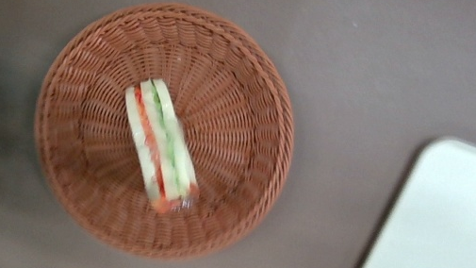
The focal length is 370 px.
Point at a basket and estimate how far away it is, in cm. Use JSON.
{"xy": [244, 108], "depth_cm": 44.8}
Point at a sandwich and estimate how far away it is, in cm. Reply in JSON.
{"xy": [160, 146], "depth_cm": 37.8}
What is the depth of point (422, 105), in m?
0.445
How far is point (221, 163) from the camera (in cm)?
45.7
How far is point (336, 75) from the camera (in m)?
0.442
